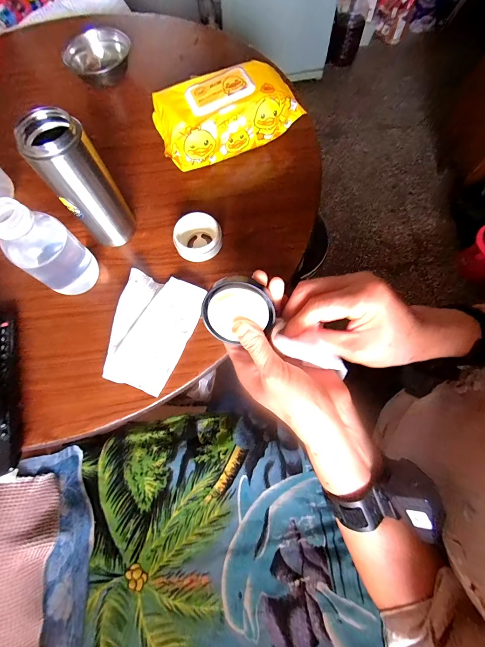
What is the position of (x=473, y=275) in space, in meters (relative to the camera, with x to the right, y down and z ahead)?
(0.862, -0.180, 1.042)

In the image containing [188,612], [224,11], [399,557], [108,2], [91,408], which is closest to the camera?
[399,557]

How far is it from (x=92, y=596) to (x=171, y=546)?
15.0 centimetres

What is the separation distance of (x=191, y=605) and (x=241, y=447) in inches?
10.59

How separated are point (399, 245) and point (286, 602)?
1262mm

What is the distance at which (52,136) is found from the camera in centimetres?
30.2

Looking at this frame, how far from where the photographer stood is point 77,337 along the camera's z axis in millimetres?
367

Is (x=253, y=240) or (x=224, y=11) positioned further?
(x=224, y=11)

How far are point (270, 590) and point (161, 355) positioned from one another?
0.476m

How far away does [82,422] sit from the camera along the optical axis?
329 millimetres

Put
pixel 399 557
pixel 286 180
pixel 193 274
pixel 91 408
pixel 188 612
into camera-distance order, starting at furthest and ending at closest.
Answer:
pixel 188 612
pixel 286 180
pixel 193 274
pixel 91 408
pixel 399 557

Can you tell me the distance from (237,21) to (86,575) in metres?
2.475

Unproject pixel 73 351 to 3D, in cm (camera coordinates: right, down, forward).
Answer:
(-21.9, 3.7, 36.2)

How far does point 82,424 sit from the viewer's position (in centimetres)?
32.8

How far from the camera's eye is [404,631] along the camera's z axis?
24.0 cm

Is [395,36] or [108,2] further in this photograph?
[395,36]

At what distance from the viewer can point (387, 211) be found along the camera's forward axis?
4.226 feet

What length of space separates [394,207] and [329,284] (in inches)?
52.31

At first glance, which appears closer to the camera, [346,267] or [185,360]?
[185,360]

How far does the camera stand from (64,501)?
49.8 centimetres

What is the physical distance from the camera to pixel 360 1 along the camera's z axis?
4.962ft

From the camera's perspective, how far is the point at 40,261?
0.318 meters

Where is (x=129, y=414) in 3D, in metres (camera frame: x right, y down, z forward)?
(-0.134, 0.108, 0.332)
